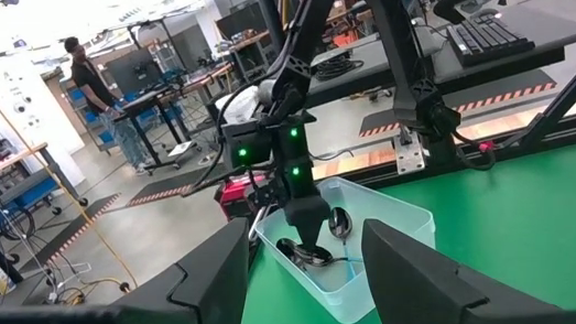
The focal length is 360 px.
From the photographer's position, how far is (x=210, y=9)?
5.489 meters

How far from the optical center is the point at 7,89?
15.601 feet

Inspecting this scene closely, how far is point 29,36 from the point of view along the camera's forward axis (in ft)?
15.738

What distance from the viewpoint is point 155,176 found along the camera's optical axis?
14.885ft

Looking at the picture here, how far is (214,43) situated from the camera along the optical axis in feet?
18.175

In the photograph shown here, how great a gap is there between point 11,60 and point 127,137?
6.915 feet

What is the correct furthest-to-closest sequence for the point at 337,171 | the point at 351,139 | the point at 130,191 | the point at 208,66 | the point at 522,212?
the point at 208,66
the point at 130,191
the point at 351,139
the point at 337,171
the point at 522,212

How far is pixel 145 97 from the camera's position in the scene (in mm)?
4226

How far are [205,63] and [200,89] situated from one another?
749 mm

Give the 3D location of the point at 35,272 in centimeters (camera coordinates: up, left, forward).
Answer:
(-95.7, 218.3, 295.2)

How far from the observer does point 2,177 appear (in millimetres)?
3623

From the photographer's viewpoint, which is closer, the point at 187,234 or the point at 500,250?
the point at 500,250

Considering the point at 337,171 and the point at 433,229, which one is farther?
the point at 337,171

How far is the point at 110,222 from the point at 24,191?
88.4 cm

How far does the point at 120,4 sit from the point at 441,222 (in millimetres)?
5822

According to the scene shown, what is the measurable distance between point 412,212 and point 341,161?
0.386m

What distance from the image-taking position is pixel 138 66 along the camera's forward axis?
4168mm

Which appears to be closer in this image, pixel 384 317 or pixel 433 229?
pixel 384 317

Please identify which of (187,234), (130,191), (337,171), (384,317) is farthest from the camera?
(130,191)

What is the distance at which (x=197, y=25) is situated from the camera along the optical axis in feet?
17.522

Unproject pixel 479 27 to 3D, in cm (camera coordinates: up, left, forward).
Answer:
(41.6, -59.1, 112.7)

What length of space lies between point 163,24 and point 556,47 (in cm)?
536.0

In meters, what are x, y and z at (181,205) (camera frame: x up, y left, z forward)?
(-0.420, 1.034, 3.403)
